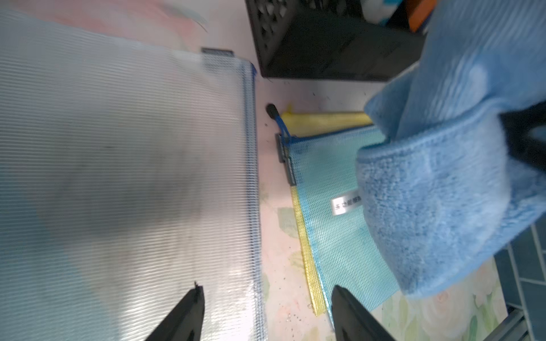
Q1. how far is the hand from the yellow bag at column 324, row 121 at the finger tips
A1. 22.7 centimeters

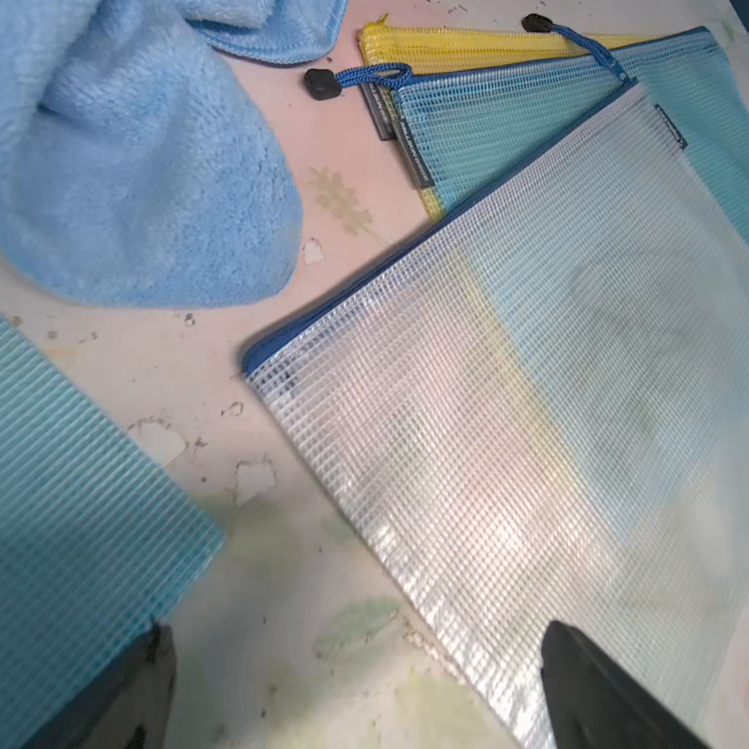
Q2. how far is the hand from the crumpled blue cloth at column 98, row 154 at the finger tips
A2. 15.6 centimeters

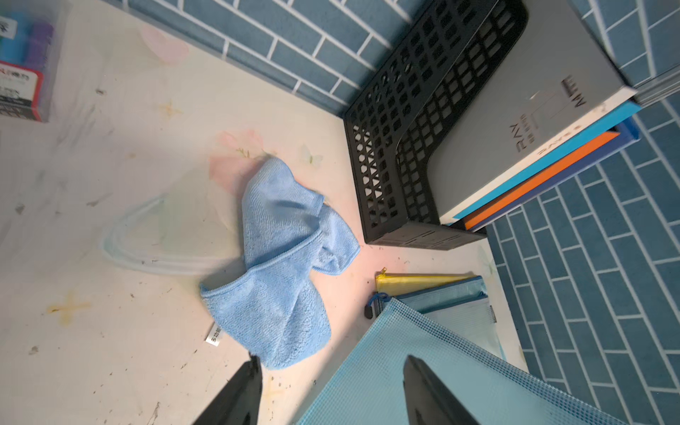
Q3. how far is the hand from the file rack at column 389, row 155 at the finger tips
A3. 32.8 centimeters

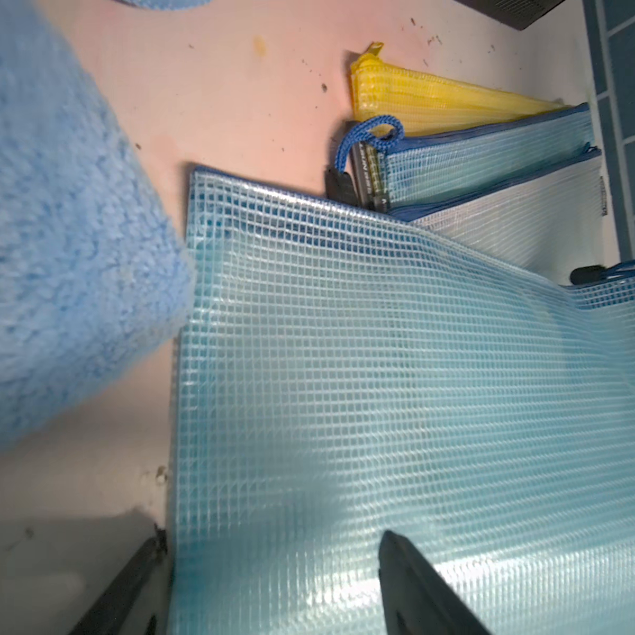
Q4. how far is the hand from the blue-edged pouch at column 488, row 160 at the finger tips
A4. 23.5 centimeters

